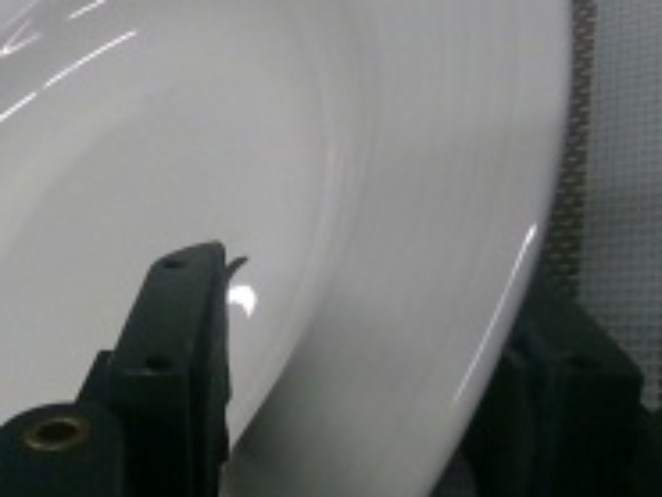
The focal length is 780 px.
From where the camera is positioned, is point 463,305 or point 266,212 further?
point 266,212

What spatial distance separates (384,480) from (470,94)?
49mm

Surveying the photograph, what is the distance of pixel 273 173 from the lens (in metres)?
0.152

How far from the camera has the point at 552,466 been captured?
0.235 feet

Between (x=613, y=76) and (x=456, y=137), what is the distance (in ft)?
0.159

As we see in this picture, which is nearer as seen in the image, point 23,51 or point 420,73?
point 420,73

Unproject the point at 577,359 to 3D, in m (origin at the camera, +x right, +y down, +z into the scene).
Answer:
(0.023, 0.010, 0.073)

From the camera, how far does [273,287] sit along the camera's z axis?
128mm

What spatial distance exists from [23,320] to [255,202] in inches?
2.52

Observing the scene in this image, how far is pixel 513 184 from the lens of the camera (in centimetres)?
8.8

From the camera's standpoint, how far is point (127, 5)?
0.615ft

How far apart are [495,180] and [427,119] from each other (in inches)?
0.71

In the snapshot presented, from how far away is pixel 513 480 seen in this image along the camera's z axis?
0.254ft

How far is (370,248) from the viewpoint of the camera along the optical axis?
0.335ft

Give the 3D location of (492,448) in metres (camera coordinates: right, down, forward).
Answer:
(0.017, 0.021, 0.083)

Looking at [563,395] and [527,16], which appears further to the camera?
[527,16]

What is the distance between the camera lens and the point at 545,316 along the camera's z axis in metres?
0.081

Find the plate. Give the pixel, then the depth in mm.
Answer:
[112, 130], 187 mm
